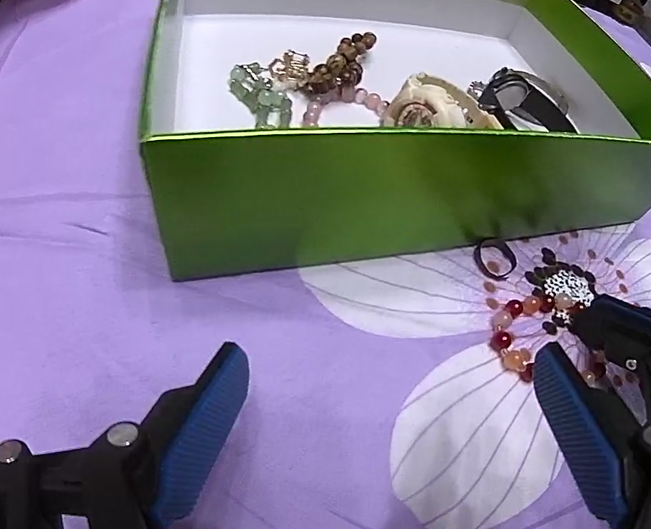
### If I'm looking through this camera, how far away is the surface at [279, 48]? I need it in millimeters.
248 mm.

### Which of the two, the surface at [333, 358] or the surface at [534, 214], is further from the camera?
The surface at [534, 214].

### Estimate the distance that separates the surface at [397, 68] and the surface at [187, 427]. I need it in millimeters.
248 mm.

### Tell me the distance between the camera and the surface at [520, 159]. I need it in millimeters.
141 mm.

### Find the difference in distance from the camera, the surface at [397, 68] versus the surface at [187, 427]. I need it in millimeters.
174 mm.

